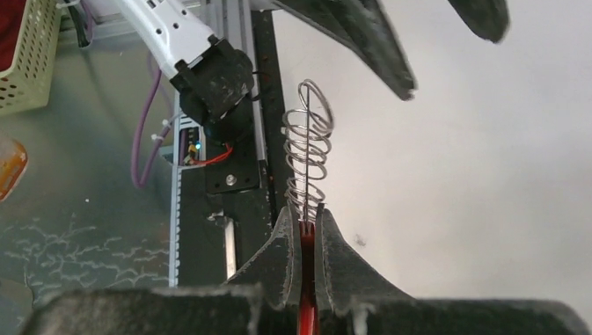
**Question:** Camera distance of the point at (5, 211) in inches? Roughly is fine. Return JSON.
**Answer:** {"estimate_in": 21}

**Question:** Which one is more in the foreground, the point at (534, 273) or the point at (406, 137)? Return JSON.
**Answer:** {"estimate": "point at (534, 273)"}

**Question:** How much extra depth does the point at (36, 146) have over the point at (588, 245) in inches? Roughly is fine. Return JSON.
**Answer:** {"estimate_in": 6}

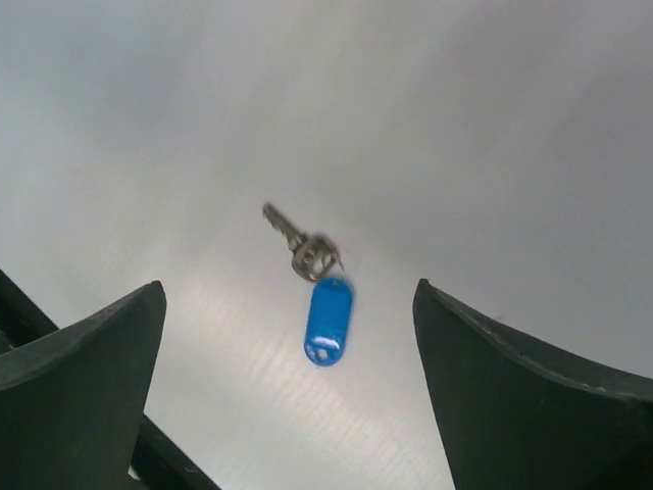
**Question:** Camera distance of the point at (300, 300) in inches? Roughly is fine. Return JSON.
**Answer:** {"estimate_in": 10}

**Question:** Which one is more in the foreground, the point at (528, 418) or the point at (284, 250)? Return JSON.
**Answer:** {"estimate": "point at (528, 418)"}

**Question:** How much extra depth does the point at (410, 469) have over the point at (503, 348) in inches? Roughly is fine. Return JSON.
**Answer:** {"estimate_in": 5}

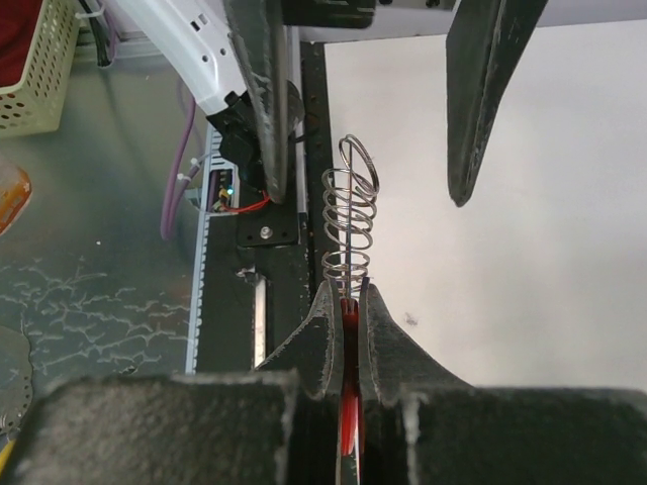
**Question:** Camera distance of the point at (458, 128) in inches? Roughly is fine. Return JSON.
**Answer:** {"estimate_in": 6}

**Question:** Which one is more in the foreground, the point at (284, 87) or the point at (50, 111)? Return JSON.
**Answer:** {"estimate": "point at (284, 87)"}

